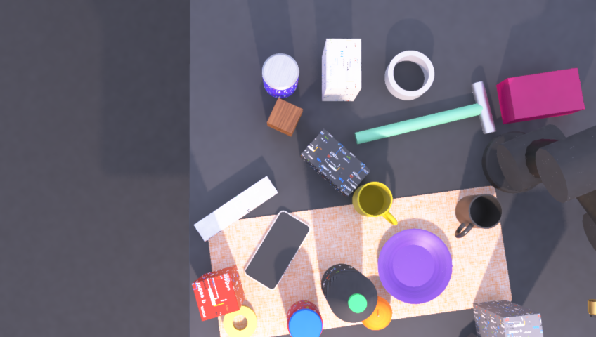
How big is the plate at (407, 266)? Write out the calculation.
Real size ~ 15.7 cm
Edge pixels: (377, 266), (452, 266)
Size in the image = 452 - 377 = 75 px
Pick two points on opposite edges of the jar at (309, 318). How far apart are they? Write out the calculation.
Real size ~ 6.8 cm
Edge pixels: (287, 318), (322, 318)
Size in the image = 322 - 287 = 35 px
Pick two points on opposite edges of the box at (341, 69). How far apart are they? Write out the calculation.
Real size ~ 7.8 cm
Edge pixels: (322, 69), (360, 69)
Size in the image = 360 - 322 = 38 px
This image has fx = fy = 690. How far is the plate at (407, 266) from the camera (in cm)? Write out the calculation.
Distance from the camera = focal length * real size / size in the image = 690 * 15.7 / 75 = 144.4 cm
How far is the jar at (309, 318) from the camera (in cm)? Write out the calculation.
Distance from the camera = focal length * real size / size in the image = 690 * 6.8 / 35 = 134.1 cm
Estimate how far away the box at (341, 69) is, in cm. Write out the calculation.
Distance from the camera = focal length * real size / size in the image = 690 * 7.8 / 38 = 141.6 cm
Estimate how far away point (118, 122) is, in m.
2.223
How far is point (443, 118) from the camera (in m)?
1.457
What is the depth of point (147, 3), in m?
2.252
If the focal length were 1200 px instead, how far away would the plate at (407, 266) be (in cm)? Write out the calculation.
Distance from the camera = focal length * real size / size in the image = 1200 * 15.7 / 75 = 251.2 cm
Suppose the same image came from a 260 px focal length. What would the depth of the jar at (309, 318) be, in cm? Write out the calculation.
Distance from the camera = focal length * real size / size in the image = 260 * 6.8 / 35 = 50.5 cm
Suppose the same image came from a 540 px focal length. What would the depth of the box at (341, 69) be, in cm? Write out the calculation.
Distance from the camera = focal length * real size / size in the image = 540 * 7.8 / 38 = 110.8 cm
